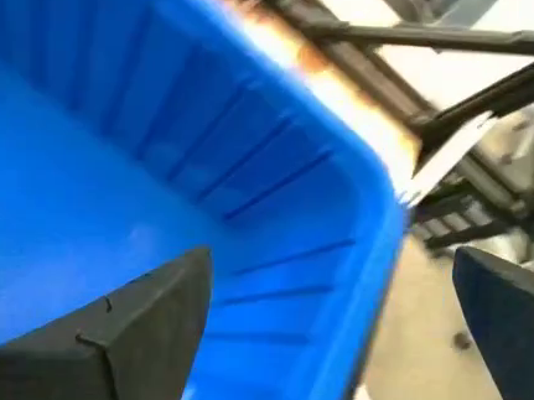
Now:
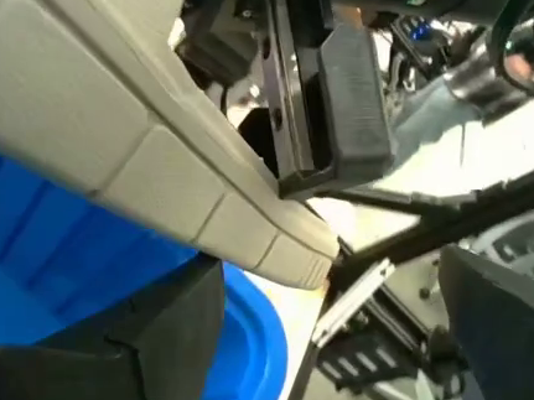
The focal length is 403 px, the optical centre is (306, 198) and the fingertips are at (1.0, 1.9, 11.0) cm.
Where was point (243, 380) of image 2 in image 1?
[358, 228]
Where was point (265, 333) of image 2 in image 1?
[375, 183]
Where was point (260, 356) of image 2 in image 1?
[374, 203]
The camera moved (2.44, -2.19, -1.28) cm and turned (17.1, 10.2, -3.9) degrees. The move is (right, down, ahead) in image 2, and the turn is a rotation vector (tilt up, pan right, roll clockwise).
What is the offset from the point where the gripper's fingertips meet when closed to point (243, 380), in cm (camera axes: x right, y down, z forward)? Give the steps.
Match in image 1: (358, 228)
Lens distortion: small
Without the rotation = (358, 228) rotated by (-17.1, -10.2, 3.9) degrees = (280, 356)
Disparity in x = 280 - 243 = 37 px
Pixels from centre = 280 - 306 = -26 px
Depth = (focal length × move right - pixels from centre × move ahead) / disparity = (403 × 2.44 - (-26) × (-1.28)) / 37 = (983.32 - 33.28) / 37 = 950.04 / 37 = 25.7 cm
Right of the camera = (x - centre x) × depth / focal length = (243 - 306) × 25.7 / 403 = -4.0 cm
Down from the camera = (y - centre y) × depth / focal length = (380 - 198) × 25.7 / 403 = 11.6 cm
Offset = (right, down, depth) - fingertips = (-4.0, 11.6, 25.7) - (1.0, 1.9, 11.0) = (-5.0, 9.7, 14.7) cm
Between the fingers? no
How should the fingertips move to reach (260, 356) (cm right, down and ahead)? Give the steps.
Match in image 1: (374, 203)
Lens distortion: small
Without the rotation = (374, 203) rotated by (-17.1, -10.2, 3.9) degrees = (298, 329)
Disparity in x = 298 - 260 = 38 px
Pixels from centre = 298 - 306 = -8 px
Depth = (focal length × move right - pixels from centre × move ahead) / disparity = (403 × 2.44 - (-8) × (-1.28)) / 38 = (983.32 - 10.24) / 38 = 973.08 / 38 = 25.6 cm
Right of the camera = (x - centre x) × depth / focal length = (260 - 306) × 25.6 / 403 = -2.9 cm
Down from the camera = (y - centre y) × depth / focal length = (356 - 198) × 25.6 / 403 = 10.0 cm
Offset = (right, down, depth) - fingertips = (-2.9, 10.0, 25.6) - (1.0, 1.9, 11.0) = (-3.9, 8.1, 14.6) cm
Between the fingers? no
